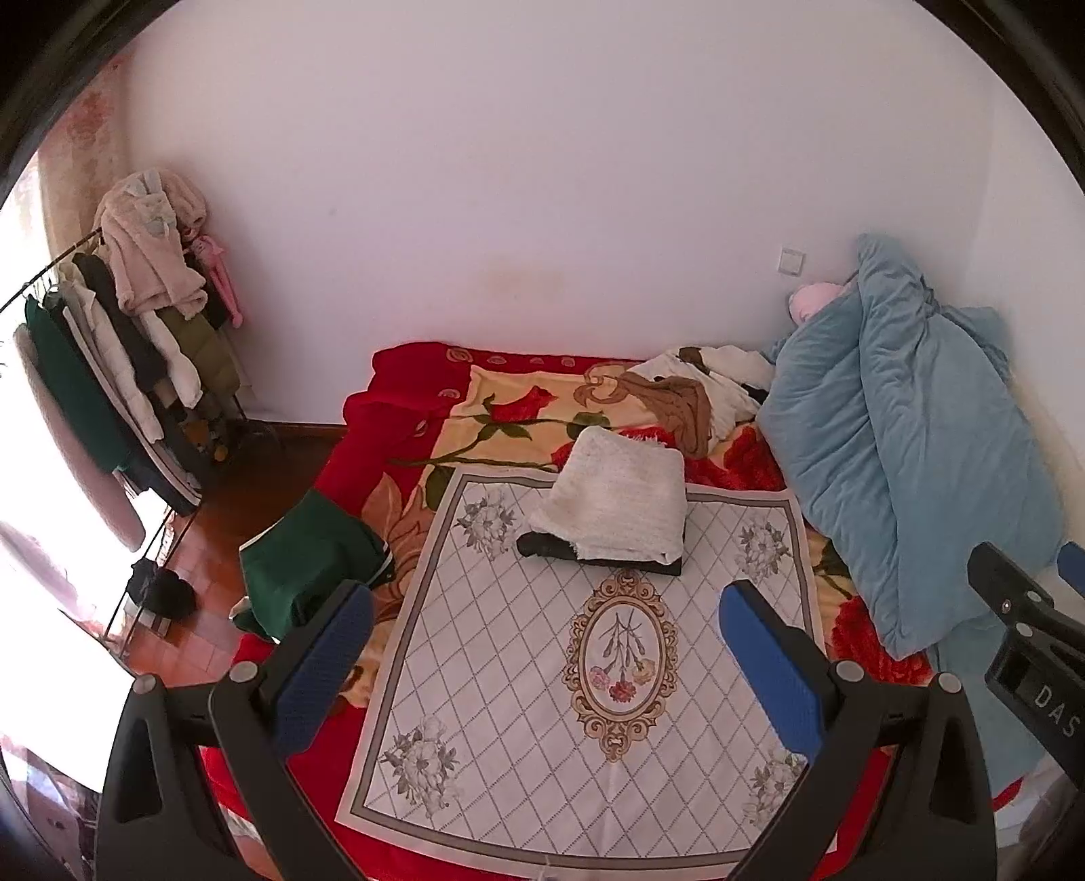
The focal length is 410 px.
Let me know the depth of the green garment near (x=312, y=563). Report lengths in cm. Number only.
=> 68.0
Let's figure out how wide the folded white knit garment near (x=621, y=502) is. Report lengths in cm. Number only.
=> 26.4
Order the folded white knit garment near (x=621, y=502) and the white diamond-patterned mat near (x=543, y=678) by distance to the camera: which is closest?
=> white diamond-patterned mat
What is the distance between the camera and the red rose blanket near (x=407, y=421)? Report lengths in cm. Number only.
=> 110.6
